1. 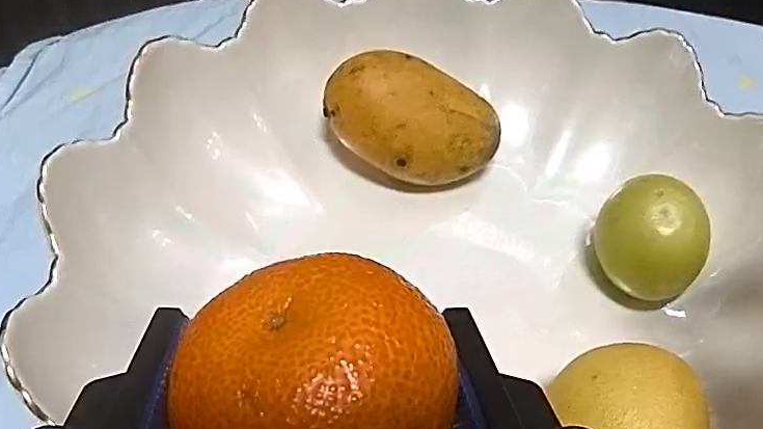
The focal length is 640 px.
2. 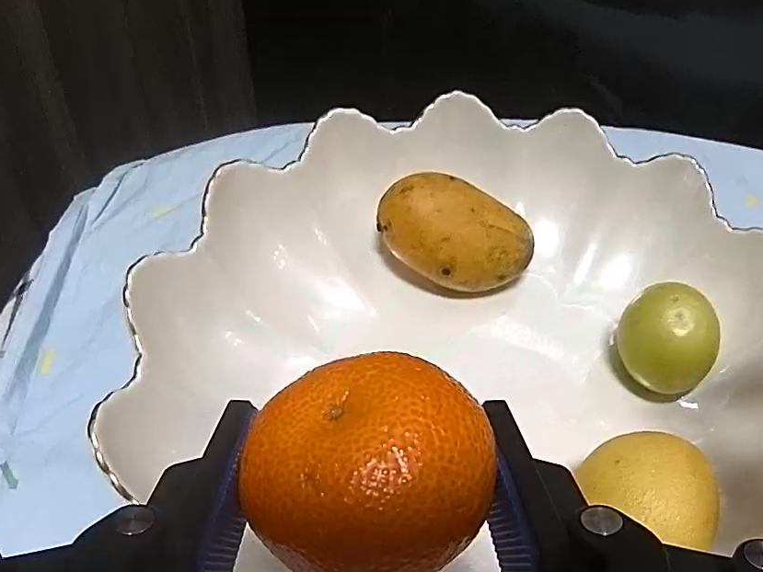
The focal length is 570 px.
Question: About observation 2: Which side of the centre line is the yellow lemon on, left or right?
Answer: right

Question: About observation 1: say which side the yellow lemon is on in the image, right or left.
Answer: right

